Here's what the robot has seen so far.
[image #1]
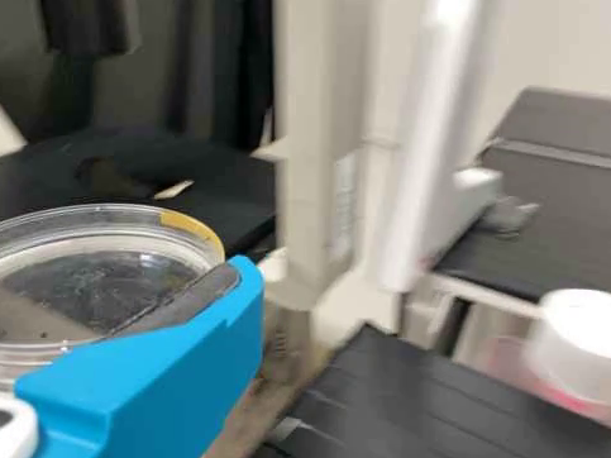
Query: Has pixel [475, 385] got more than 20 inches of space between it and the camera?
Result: No.
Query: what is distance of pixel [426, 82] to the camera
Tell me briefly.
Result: The camera is separated from pixel [426, 82] by 10.3 inches.
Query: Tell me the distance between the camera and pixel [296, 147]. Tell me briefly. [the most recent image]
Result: The distance between the lens and pixel [296, 147] is 9.9 inches.
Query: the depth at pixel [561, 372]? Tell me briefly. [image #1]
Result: From the lens, pixel [561, 372] is about 8.8 inches away.
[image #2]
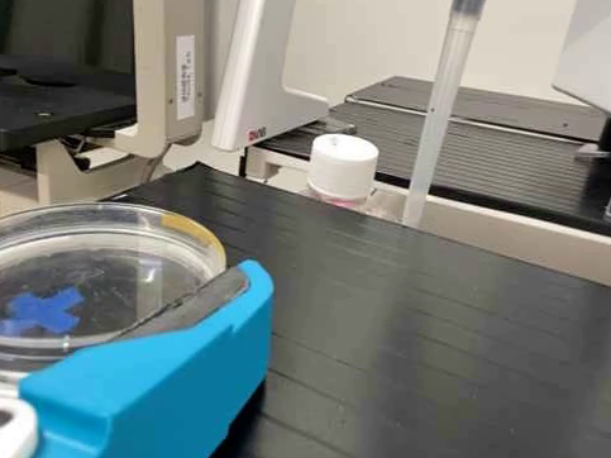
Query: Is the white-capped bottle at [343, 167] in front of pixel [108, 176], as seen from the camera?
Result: Yes.
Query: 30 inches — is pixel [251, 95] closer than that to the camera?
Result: Yes.
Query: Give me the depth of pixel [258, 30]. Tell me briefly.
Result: The depth at pixel [258, 30] is 14.3 inches.
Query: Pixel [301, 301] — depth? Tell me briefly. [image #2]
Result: The camera's distance to pixel [301, 301] comes out to 8.3 inches.
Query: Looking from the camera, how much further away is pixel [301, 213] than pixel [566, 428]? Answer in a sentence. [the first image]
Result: The additional distance from the camera to pixel [301, 213], beyond pixel [566, 428], is 1.9 inches.
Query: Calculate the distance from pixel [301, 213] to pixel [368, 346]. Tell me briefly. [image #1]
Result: Between pixel [301, 213] and pixel [368, 346], the distance is 2.6 inches.
